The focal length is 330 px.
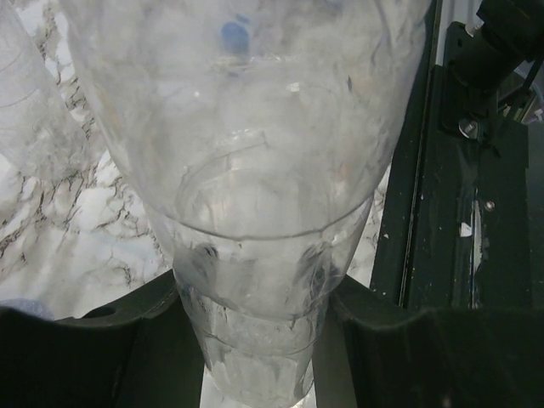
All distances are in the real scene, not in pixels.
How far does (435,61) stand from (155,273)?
0.435 meters

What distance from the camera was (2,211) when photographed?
280 millimetres

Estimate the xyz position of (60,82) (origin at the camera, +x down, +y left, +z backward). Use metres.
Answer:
(-0.130, 0.220, -0.338)

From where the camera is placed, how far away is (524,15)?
1.047 ft

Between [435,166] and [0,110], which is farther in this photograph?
[435,166]

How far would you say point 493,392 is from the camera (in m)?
0.029

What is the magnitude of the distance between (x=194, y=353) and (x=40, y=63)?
225 millimetres

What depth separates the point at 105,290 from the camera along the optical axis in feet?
0.881

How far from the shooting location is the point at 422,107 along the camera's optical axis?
1.344 ft

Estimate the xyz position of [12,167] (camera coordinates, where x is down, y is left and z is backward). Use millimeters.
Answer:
(-37, 236, -296)

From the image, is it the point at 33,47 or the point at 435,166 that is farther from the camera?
the point at 435,166

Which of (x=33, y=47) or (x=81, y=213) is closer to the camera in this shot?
(x=33, y=47)

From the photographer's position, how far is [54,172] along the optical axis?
0.289m

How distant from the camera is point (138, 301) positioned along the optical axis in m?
0.084

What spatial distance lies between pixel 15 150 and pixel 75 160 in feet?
0.172

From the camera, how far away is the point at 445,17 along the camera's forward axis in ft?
1.583

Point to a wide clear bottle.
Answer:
(256, 213)

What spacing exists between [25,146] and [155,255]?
0.127 meters
